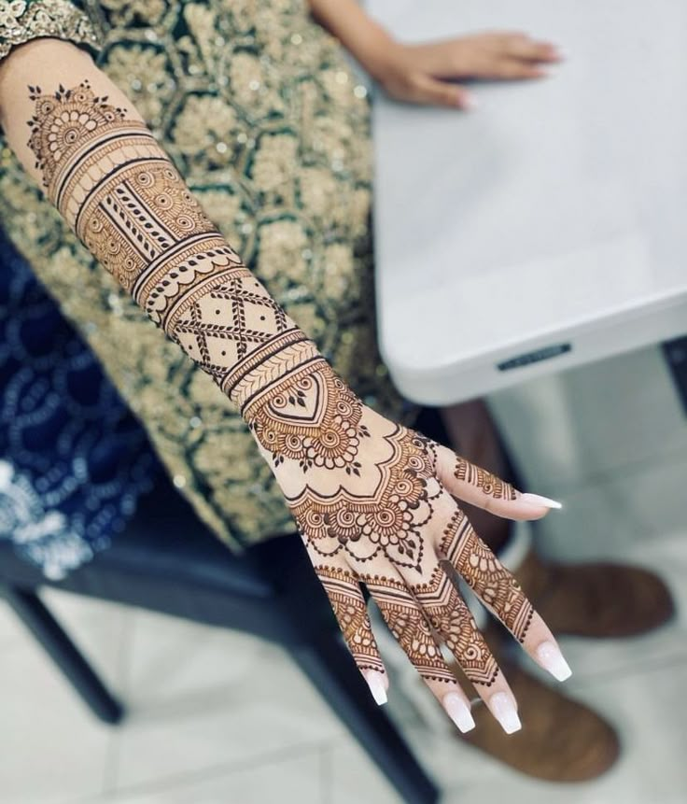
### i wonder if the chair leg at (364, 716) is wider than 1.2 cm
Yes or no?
Yes

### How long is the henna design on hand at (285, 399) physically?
Approximately 41.1 cm

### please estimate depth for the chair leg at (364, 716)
Approximately 111.0 cm

